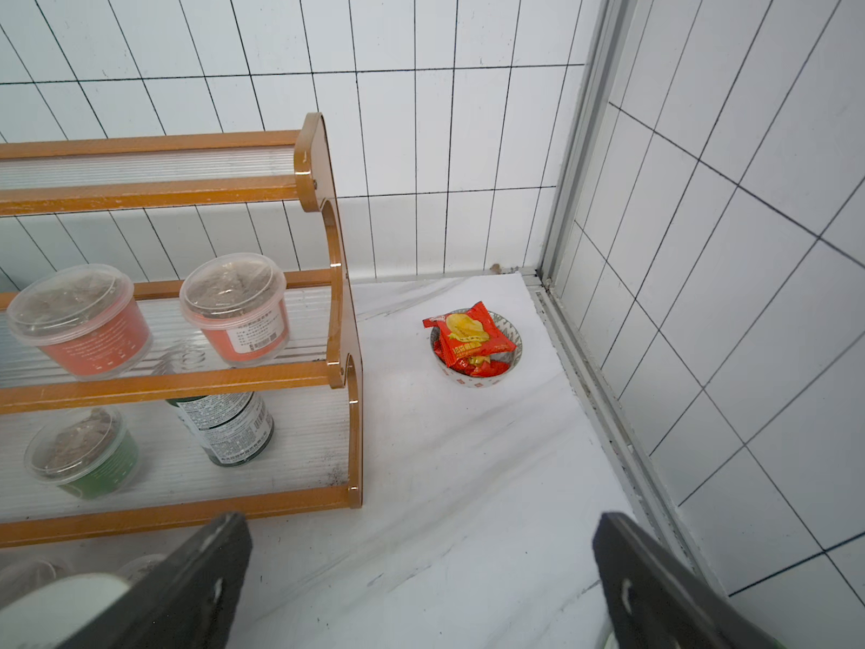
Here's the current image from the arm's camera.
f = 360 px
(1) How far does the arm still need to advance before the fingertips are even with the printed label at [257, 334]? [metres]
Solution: around 0.194m
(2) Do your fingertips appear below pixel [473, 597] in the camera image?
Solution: no
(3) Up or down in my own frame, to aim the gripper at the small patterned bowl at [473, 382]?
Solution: down
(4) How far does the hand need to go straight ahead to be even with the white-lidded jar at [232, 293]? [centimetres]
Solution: around 19.8cm
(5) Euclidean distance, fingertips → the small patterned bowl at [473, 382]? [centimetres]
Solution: around 35.0cm
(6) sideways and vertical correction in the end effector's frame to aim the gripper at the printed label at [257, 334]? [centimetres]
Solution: 13.5cm to the left, then 4.9cm down
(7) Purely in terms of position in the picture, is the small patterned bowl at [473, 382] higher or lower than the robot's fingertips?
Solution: higher
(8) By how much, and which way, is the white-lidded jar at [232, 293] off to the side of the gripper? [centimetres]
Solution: 15.0cm to the left
